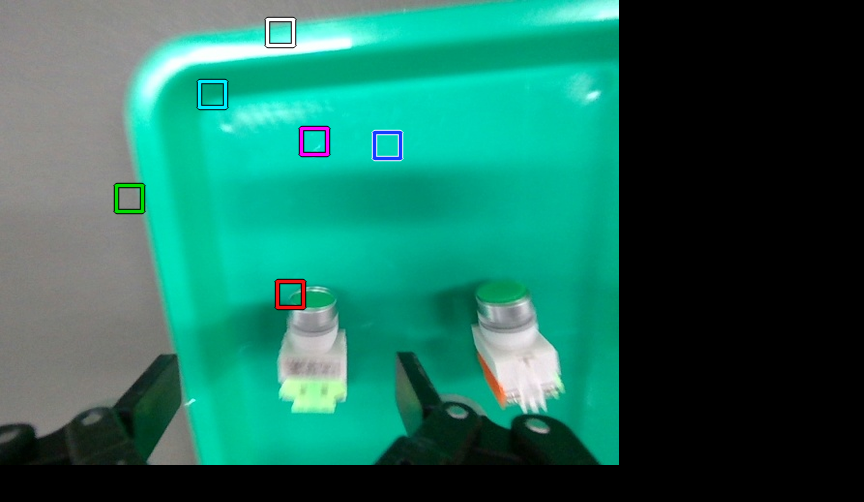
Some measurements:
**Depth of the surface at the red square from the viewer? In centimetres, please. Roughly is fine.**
Approx. 22 cm.

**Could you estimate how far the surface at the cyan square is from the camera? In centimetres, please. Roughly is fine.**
Approx. 19 cm.

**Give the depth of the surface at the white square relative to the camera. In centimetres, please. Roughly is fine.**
Approx. 16 cm.

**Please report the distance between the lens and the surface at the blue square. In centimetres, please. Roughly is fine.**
Approx. 20 cm.

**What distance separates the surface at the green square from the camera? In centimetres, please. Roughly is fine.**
Approx. 21 cm.

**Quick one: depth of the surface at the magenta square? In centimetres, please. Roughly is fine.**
Approx. 20 cm.

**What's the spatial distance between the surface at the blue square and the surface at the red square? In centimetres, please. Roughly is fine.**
Approx. 10 cm.

